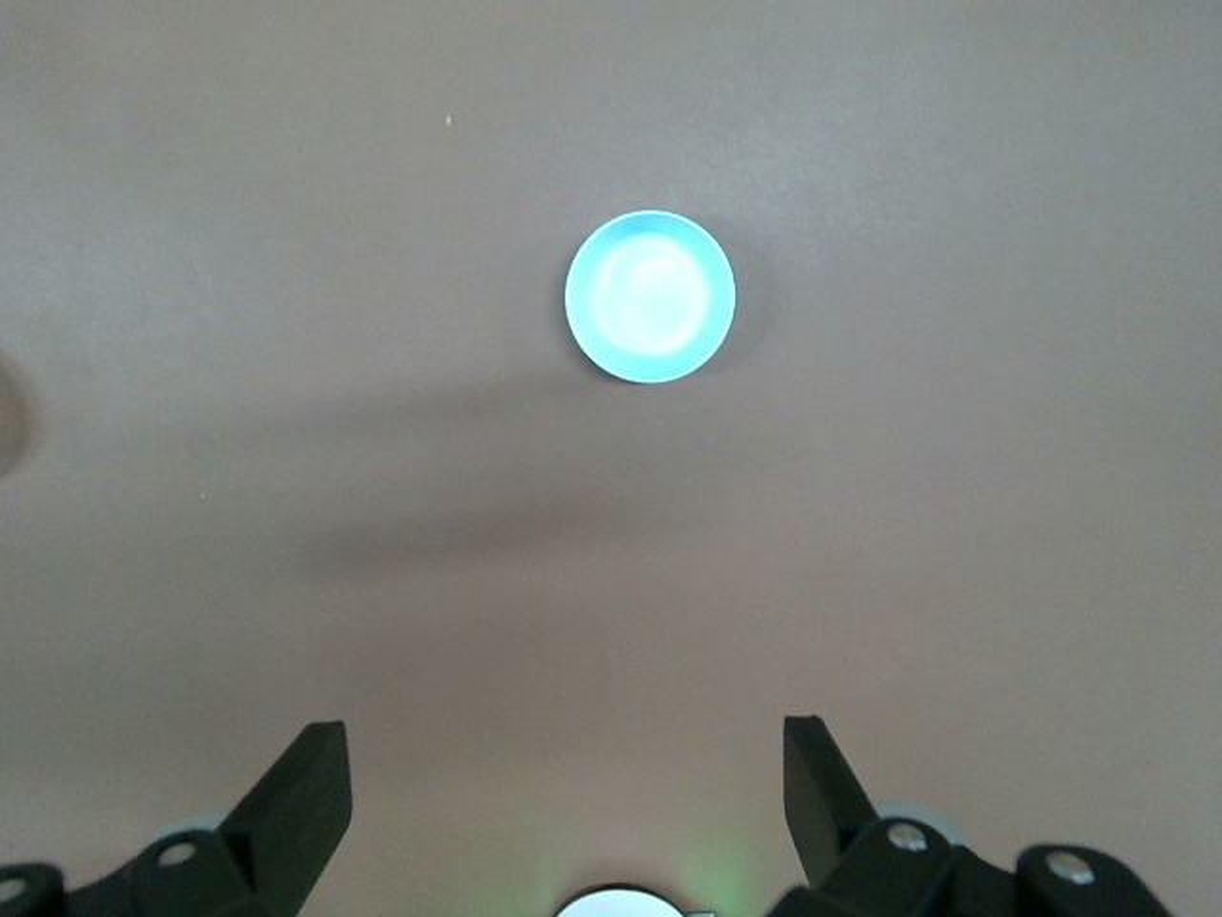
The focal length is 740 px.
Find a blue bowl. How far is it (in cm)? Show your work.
Location: (650, 297)
Edges: (564, 297), (736, 297)
Size in the image = 736 - 564 = 172 px
Physical size: about 12.4 cm
Distance = focal length * physical size / size in the image = 740 * 12.4 / 172 = 53.3 cm
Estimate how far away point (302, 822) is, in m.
0.127
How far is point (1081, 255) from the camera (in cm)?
54.6
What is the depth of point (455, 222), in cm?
55.5
